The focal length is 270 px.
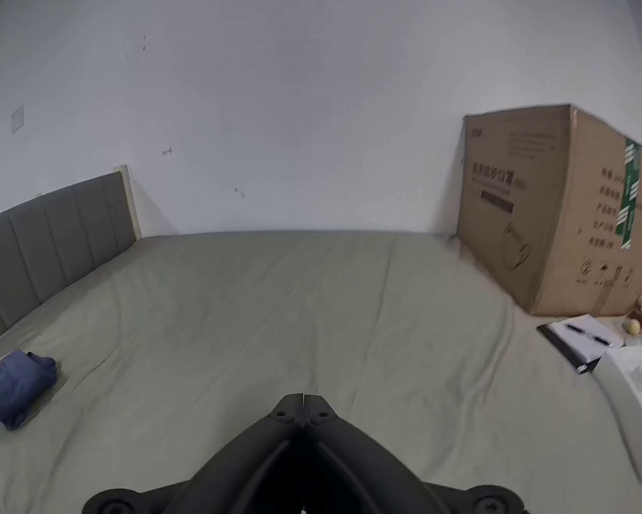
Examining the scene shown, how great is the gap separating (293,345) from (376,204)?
0.770 metres

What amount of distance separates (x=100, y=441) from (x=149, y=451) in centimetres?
9.3

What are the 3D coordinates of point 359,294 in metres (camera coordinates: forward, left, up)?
(0.635, -0.093, -0.088)

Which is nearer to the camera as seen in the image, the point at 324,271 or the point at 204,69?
the point at 324,271

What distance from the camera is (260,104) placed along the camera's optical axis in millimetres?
964

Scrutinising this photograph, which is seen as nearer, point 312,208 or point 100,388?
point 100,388

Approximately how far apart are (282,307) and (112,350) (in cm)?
38.6

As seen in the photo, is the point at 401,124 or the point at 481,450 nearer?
the point at 481,450

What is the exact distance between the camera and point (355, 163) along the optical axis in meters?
1.033

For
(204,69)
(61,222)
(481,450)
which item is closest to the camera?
(481,450)

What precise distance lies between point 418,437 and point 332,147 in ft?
3.230

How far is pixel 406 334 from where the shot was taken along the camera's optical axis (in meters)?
0.496

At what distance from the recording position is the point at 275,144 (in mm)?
1027

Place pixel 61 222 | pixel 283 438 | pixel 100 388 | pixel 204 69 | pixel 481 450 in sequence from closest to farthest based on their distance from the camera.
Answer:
pixel 283 438
pixel 481 450
pixel 100 388
pixel 61 222
pixel 204 69

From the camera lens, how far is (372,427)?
1.027 ft

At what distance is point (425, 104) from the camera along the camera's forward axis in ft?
3.007

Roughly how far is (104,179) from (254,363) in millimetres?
1112

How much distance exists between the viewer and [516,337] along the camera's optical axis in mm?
465

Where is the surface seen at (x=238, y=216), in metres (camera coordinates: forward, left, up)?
(1.146, 0.354, 0.181)

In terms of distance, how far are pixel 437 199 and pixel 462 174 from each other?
0.153 meters

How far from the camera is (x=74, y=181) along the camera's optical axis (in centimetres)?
111.2

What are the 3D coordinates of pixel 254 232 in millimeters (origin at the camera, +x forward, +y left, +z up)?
(1097, 273, 102)

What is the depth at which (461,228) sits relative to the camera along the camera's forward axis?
103.8cm
